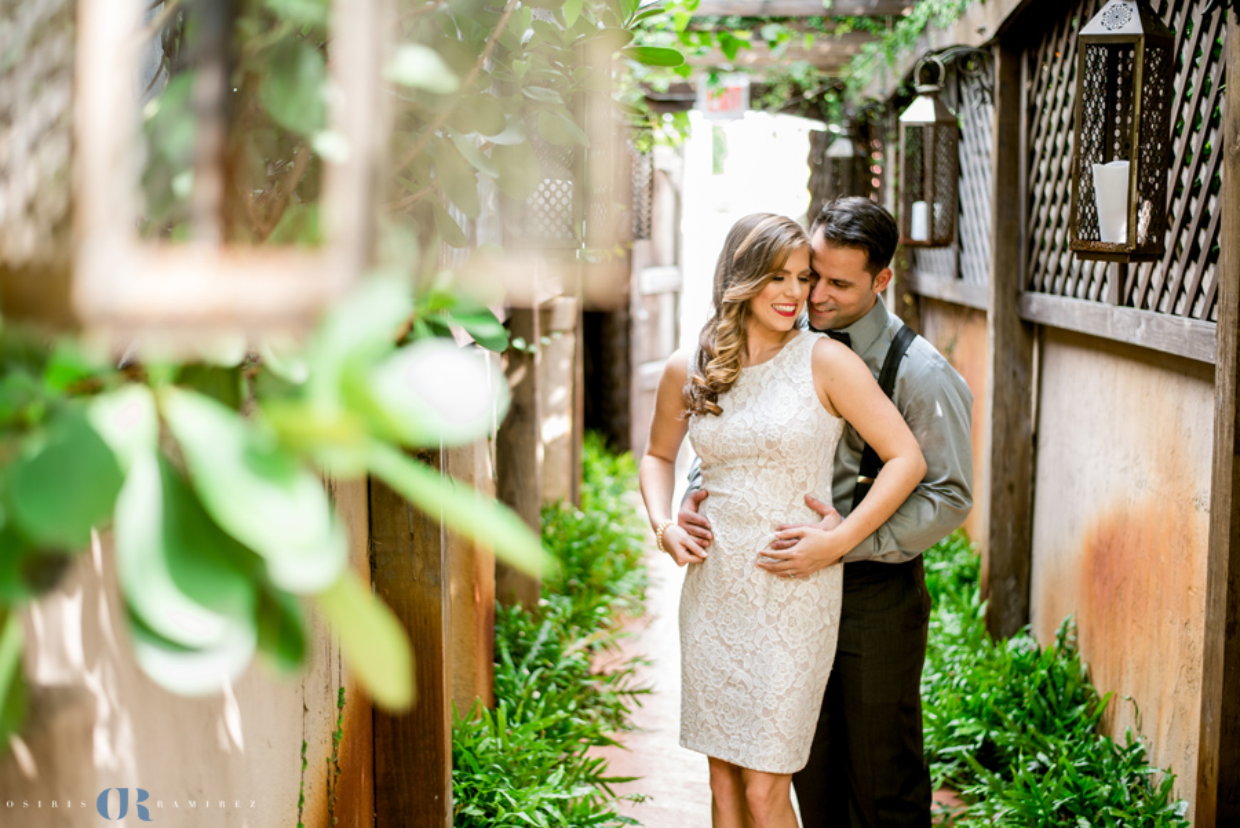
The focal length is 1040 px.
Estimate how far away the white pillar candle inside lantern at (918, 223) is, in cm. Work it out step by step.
Edges: (919, 200), (918, 241)
Real span ≈ 21.0 cm
Span in pixels = sqrt((919 - 918)^2 + (241 - 200)^2) = 41 px
Distance = focal length * real span / span in pixels = 1040 * 21.0 / 41 = 532.7 cm
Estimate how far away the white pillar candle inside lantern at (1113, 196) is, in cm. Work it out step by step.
Edges: (1111, 161), (1108, 242)
Real span ≈ 21.6 cm
Span in pixels = sqrt((1111 - 1108)^2 + (242 - 161)^2) = 81 px
Distance = focal length * real span / span in pixels = 1040 * 21.6 / 81 = 277.3 cm
